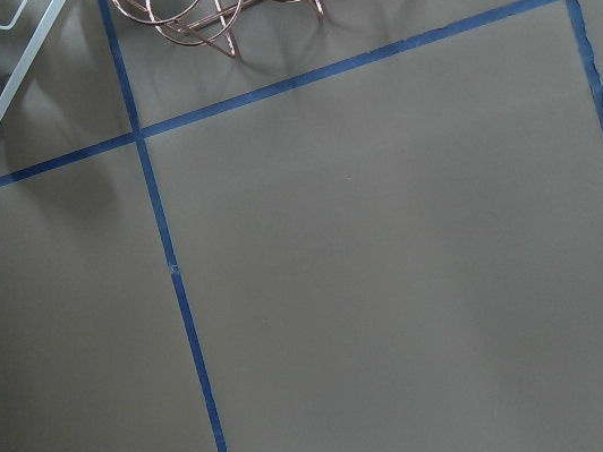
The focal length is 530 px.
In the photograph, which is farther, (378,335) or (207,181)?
(207,181)

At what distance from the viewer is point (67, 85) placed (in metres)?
0.532

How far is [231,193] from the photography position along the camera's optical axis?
496 mm

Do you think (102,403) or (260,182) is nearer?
(260,182)

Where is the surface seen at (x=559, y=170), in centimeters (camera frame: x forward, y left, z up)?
(42.3, -21.0, 4.5)

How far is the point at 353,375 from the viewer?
479mm

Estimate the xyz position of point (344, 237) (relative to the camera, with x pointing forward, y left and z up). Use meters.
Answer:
(0.472, -0.038, -0.010)

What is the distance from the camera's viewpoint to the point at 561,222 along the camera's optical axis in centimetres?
42.5

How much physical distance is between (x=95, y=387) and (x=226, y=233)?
21.6cm

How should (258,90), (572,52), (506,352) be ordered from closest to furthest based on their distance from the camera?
(572,52)
(506,352)
(258,90)

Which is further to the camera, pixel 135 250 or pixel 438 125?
pixel 135 250

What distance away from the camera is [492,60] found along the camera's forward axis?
1.408ft

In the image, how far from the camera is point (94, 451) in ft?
1.821

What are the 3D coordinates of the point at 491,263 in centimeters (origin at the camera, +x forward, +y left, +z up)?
(44.2, -16.0, -3.2)

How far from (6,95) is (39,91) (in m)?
0.036

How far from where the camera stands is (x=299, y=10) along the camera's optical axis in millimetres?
467

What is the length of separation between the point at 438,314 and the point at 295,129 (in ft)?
0.678

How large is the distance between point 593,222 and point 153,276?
0.398m

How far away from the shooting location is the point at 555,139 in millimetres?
422

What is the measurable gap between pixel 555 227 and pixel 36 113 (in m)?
0.506

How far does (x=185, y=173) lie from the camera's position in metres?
0.507

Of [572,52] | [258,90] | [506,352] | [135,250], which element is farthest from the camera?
[135,250]

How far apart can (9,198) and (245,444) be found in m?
0.349
